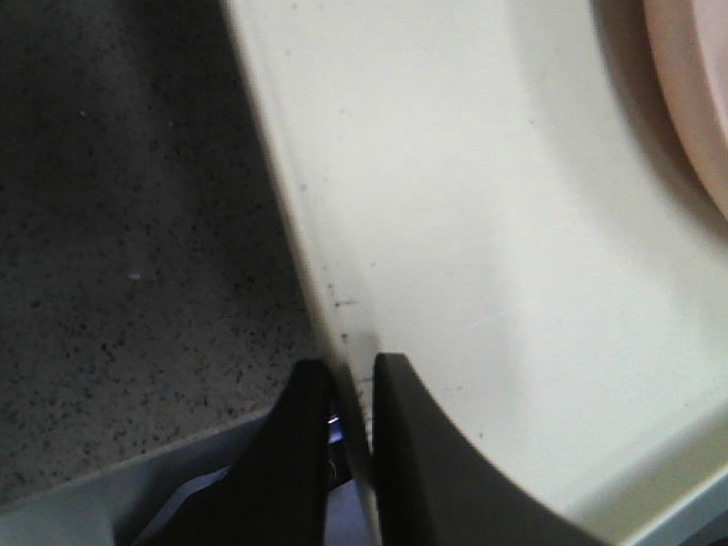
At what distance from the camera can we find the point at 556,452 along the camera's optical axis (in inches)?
6.43

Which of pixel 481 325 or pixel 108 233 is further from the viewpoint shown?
pixel 108 233

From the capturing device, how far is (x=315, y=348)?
236mm

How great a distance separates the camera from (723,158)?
0.155m

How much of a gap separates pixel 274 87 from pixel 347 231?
3.4cm

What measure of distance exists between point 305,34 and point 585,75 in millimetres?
74

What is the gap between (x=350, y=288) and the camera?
0.134m

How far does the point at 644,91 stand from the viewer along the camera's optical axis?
0.164m

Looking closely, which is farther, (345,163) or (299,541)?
(345,163)

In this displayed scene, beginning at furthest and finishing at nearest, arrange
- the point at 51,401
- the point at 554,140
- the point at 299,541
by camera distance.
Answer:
1. the point at 51,401
2. the point at 554,140
3. the point at 299,541

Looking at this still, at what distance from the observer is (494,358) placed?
0.495ft

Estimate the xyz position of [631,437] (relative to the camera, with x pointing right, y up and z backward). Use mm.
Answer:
(74, -45, -175)

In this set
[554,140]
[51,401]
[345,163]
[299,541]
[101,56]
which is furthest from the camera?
[101,56]

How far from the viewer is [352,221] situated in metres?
0.132

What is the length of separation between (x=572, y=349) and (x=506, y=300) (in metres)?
0.025

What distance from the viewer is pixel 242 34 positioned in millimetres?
122

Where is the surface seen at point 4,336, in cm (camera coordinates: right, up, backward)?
(-11.5, -2.0, -19.6)

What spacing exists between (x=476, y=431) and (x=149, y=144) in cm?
15.5

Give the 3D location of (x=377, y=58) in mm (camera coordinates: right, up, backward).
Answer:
(3, 46, -131)

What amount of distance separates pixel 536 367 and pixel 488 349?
0.016 meters

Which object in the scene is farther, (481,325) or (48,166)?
(48,166)

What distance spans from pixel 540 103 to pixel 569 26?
0.067 ft

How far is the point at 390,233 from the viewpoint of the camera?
0.445 ft
